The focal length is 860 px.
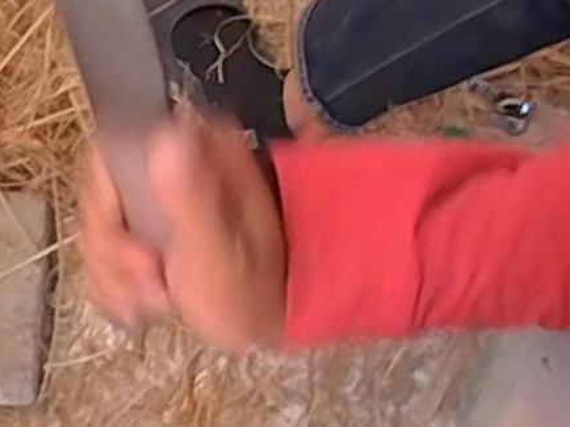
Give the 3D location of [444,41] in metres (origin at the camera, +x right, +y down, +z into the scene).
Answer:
(0.123, -0.133, 0.666)

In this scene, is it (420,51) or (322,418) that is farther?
(322,418)

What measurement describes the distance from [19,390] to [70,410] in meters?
0.060

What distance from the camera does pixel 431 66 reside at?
2.282ft

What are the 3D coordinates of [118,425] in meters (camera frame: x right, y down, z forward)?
(-0.166, 0.210, 0.860)

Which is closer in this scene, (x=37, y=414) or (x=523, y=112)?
(x=37, y=414)

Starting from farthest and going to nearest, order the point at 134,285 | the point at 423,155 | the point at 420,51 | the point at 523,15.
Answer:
the point at 420,51 → the point at 523,15 → the point at 423,155 → the point at 134,285

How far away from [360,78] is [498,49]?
0.123 meters

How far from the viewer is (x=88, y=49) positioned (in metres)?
0.287

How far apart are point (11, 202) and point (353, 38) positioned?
1.260ft

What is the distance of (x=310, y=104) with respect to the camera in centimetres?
77.9

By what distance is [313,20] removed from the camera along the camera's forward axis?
797 millimetres

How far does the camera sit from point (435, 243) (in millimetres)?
391

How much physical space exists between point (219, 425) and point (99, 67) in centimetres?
63.1

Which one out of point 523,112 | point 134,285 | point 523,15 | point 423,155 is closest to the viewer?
point 134,285

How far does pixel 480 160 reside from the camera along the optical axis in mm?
427

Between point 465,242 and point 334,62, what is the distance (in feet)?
1.281

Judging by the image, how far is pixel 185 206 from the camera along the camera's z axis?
308 millimetres

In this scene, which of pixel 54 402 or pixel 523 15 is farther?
pixel 54 402

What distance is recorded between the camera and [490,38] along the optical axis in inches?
25.63

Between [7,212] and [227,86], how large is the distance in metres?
0.259

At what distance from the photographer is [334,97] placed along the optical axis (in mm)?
760

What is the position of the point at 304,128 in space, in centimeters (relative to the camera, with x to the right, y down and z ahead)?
(1.8, -8.0, 80.2)
